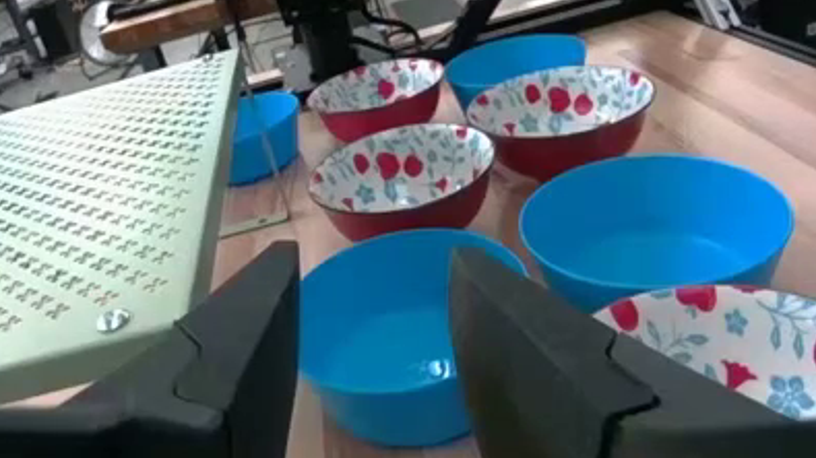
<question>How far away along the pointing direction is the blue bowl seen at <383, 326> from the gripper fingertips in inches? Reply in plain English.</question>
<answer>The fingertips would draw even with the blue bowl after a forward move of 8.7 inches.</answer>
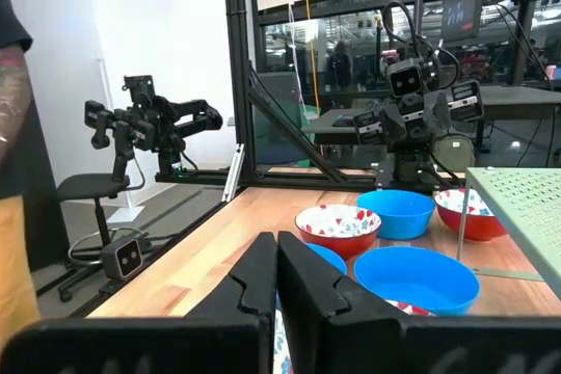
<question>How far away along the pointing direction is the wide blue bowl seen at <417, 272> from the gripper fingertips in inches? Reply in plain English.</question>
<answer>The fingertips would draw even with the wide blue bowl seen at <417, 272> after a forward move of 9.4 inches.</answer>
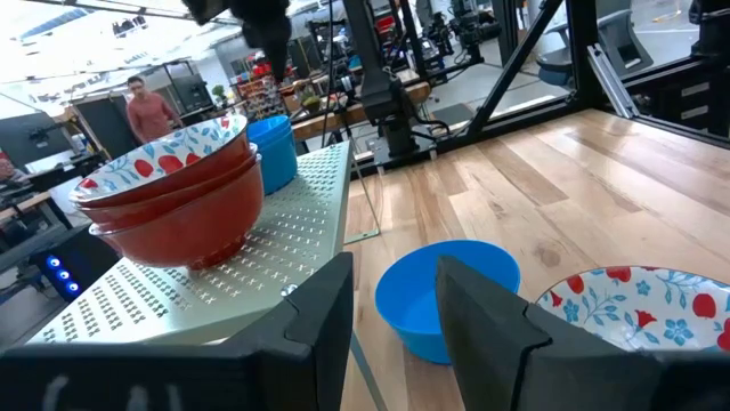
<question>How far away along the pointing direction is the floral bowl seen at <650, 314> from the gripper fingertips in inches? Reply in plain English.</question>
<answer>The fingertips would draw even with the floral bowl seen at <650, 314> after a forward move of 4.0 inches.</answer>
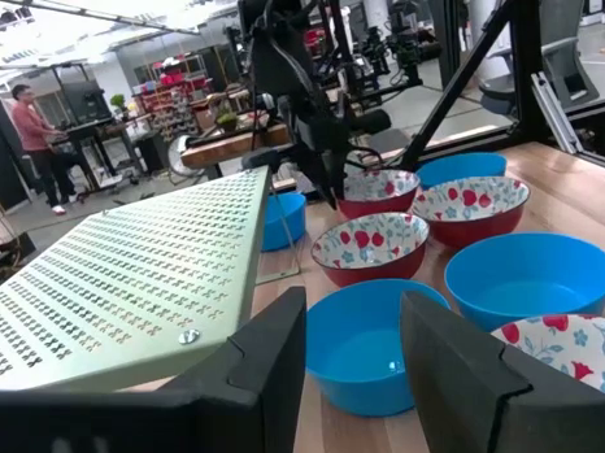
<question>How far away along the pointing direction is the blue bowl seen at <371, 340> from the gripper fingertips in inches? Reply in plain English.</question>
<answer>The fingertips would draw even with the blue bowl after a forward move of 8.6 inches.</answer>
